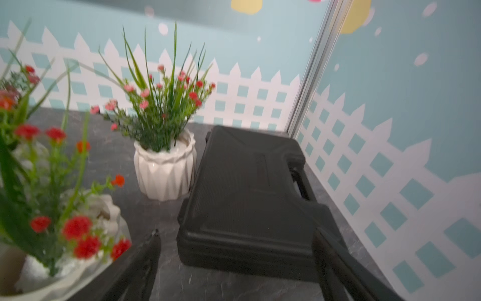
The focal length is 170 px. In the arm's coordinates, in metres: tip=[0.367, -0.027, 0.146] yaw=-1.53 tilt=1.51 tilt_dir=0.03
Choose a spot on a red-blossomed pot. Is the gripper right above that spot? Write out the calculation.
Red-blossomed pot: pixel (164, 169)
Going straight down, the gripper lands at: (223, 297)
Error right in the picture ≈ -0.091 m
Error up in the picture ≈ 0.127 m
Picture right, in the arm's axes = (cos(yaw), sin(yaw)) = (cos(-1.53), sin(-1.53)) = (0.041, -0.999)
Picture up, in the arm's axes = (-sin(yaw), cos(yaw)) = (0.999, 0.041)
Move = error right · picture right + error up · picture up = -0.091 · (0.041, -0.999) + 0.127 · (0.999, 0.041) = (0.123, 0.096) m
New position = tip + move = (0.367, -0.027) + (0.123, 0.096) = (0.490, 0.069) m
Distance to move = √(0.123² + 0.096²) = 0.156 m
Lined up (within 0.02 m)? 0.156 ≥ 0.02, so no
